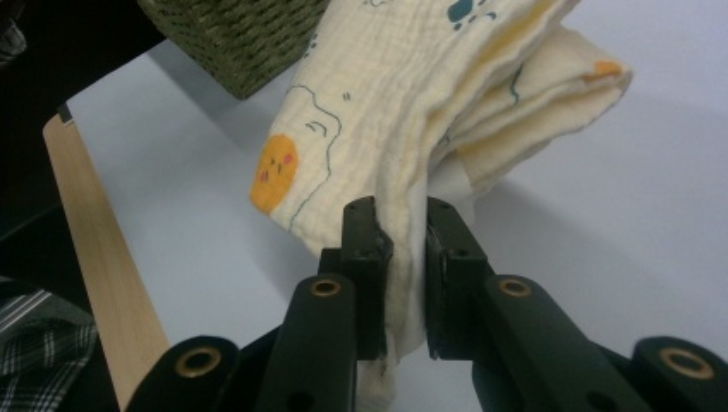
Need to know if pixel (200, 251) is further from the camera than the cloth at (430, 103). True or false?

True.

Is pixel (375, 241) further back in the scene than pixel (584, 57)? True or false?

False.

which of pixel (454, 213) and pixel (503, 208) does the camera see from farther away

pixel (503, 208)

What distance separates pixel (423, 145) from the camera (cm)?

9.2

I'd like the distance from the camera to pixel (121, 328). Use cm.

25.9

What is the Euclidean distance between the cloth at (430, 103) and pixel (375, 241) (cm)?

3.6

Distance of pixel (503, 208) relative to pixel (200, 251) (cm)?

20.4

